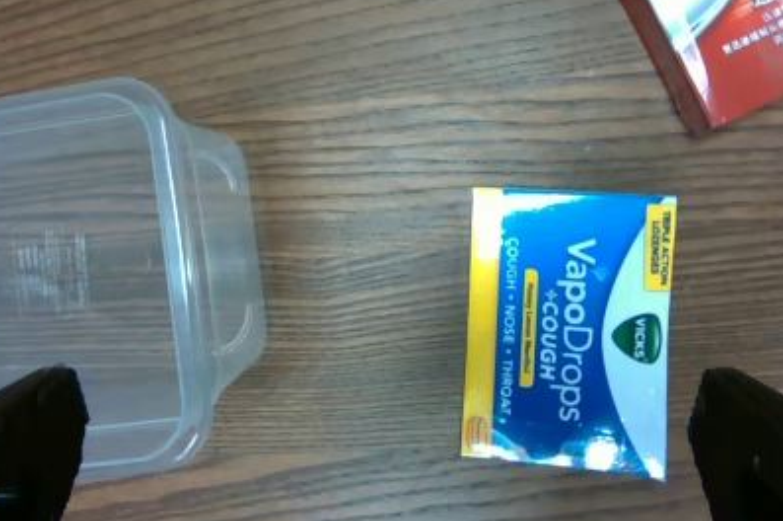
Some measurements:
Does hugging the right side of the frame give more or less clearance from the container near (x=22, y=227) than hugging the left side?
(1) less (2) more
2
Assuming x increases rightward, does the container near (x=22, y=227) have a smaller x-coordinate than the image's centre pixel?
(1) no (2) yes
2
